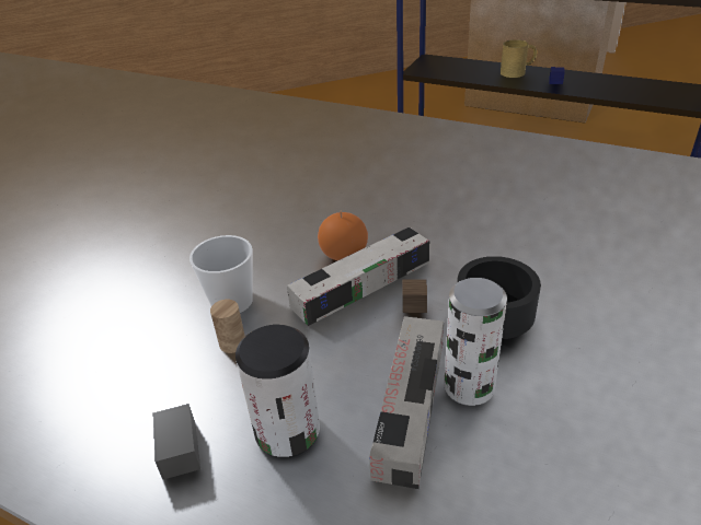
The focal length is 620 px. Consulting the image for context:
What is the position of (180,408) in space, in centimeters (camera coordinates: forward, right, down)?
(61.7, -17.1, 14.7)

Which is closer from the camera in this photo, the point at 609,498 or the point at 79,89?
the point at 609,498

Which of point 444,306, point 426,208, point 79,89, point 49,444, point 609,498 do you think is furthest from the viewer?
point 79,89

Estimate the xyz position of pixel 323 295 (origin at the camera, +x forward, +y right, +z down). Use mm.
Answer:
(733, -32, 40)

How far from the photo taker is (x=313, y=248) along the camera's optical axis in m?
0.867

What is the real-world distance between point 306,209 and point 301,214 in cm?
1.6

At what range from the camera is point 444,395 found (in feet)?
2.129

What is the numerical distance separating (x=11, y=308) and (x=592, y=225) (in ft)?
2.607

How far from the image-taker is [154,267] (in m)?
0.853

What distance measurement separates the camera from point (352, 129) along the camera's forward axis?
45.67 inches

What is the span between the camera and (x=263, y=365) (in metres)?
0.531

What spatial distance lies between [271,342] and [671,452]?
39.0 cm

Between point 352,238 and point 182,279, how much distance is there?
236 mm

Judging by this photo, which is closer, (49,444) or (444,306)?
(49,444)

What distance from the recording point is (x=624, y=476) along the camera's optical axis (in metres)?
0.564

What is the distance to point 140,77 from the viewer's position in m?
1.439

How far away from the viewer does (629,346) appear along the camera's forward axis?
69.0cm

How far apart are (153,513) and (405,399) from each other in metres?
0.254

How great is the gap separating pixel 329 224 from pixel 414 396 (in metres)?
0.290

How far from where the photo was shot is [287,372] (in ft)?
1.732

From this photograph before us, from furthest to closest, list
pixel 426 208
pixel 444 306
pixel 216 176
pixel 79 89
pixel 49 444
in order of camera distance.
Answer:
pixel 79 89 > pixel 216 176 > pixel 426 208 > pixel 444 306 > pixel 49 444

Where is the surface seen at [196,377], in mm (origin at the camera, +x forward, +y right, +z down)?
(687, -172, 129)
